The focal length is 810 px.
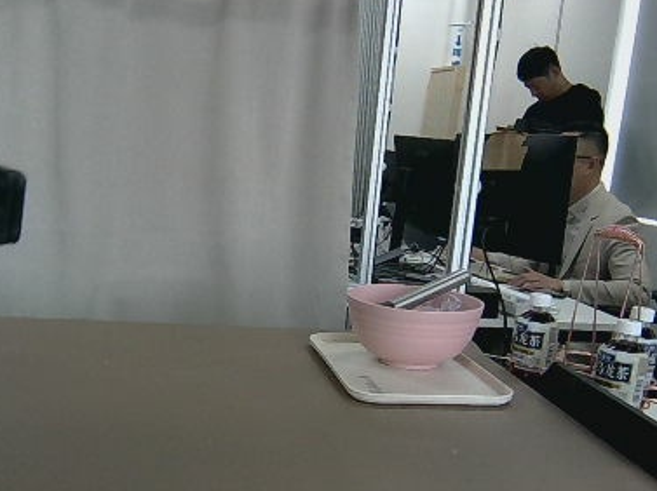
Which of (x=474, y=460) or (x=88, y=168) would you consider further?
(x=88, y=168)

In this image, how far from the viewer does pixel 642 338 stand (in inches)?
42.52

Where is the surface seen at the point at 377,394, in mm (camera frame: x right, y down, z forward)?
(61, 187, 1005)

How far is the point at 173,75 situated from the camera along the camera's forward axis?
1890 millimetres

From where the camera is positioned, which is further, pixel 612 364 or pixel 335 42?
pixel 335 42

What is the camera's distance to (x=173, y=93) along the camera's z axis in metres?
1.894

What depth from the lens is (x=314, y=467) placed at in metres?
0.778

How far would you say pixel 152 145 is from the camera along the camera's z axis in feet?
6.217

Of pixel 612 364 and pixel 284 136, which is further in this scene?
pixel 284 136

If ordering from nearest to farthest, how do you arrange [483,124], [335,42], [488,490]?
1. [488,490]
2. [483,124]
3. [335,42]

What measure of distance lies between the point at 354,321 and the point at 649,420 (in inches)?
17.31

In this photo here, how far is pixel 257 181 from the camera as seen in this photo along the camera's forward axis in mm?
1948

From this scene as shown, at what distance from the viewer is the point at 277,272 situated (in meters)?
1.978

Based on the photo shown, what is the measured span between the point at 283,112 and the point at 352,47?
223mm

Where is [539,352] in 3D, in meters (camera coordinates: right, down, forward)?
(0.306, 0.157, 1.190)

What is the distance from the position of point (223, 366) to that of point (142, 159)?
925 millimetres

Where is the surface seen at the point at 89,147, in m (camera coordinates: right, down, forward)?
(-0.557, -0.230, 1.869)

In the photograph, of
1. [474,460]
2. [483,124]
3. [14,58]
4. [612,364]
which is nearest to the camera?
[474,460]

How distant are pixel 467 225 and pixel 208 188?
0.760 m

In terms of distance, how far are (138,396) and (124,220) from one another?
101.7 cm

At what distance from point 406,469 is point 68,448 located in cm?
33.6

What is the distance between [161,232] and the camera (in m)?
1.913

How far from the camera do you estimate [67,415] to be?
0.855 m
